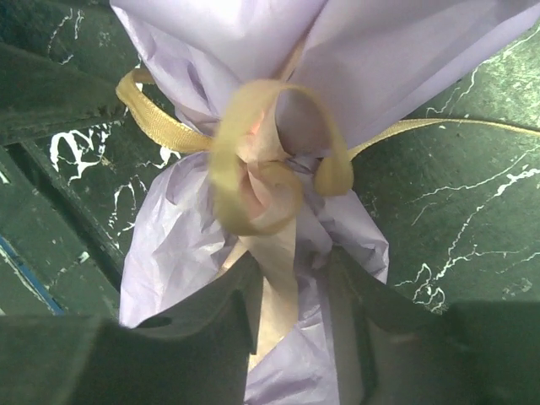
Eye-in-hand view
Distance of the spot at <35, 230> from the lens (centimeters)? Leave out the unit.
26.0
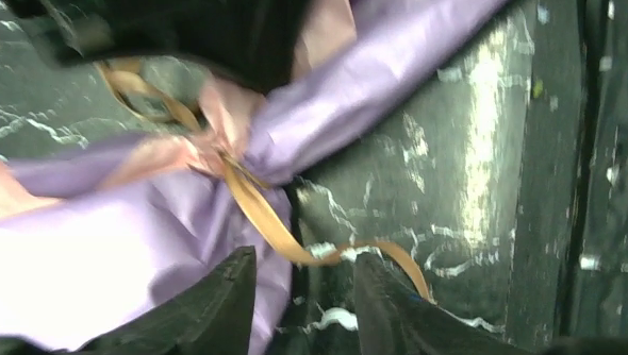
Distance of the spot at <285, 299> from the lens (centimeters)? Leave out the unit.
20.4
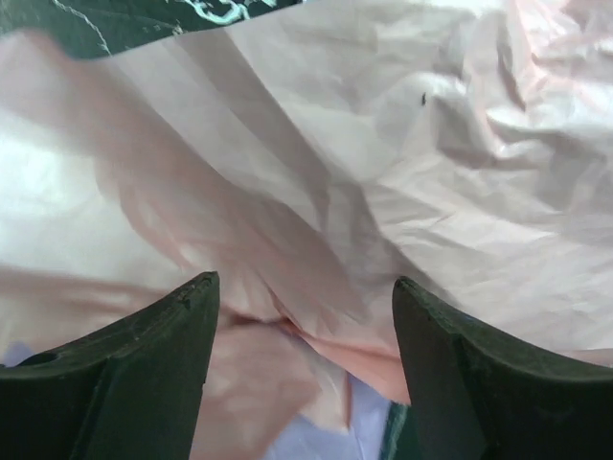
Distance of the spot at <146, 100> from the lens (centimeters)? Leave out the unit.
21.1
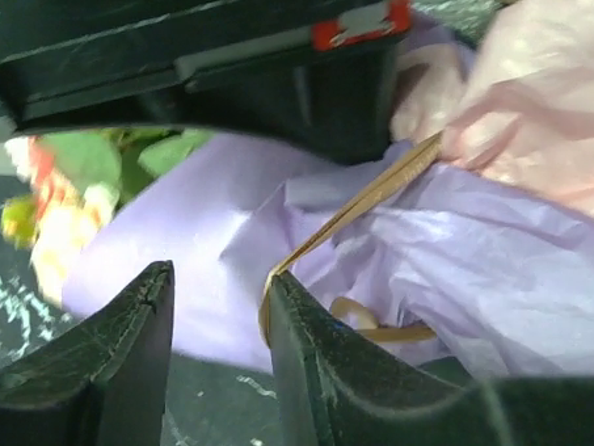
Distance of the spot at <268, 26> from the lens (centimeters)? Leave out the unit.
11.1
